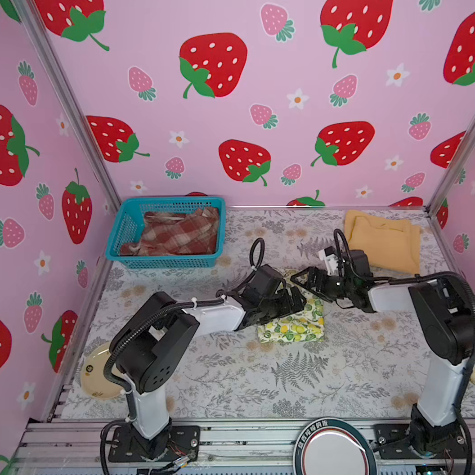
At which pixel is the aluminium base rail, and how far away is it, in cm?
(56, 455), 74.2 cm
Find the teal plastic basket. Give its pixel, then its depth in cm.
(130, 219), 113.4 cm
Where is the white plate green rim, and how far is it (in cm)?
(330, 453), 74.0 cm
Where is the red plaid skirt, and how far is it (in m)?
(191, 233), 1.107 m
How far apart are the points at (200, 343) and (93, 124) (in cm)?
73.2
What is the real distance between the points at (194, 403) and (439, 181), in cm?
108.6
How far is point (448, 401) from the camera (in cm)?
60.4
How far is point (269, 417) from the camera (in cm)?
79.5
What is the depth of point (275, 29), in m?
0.824
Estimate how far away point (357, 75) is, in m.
0.904
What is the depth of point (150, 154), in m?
1.099
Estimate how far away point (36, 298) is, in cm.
81.1
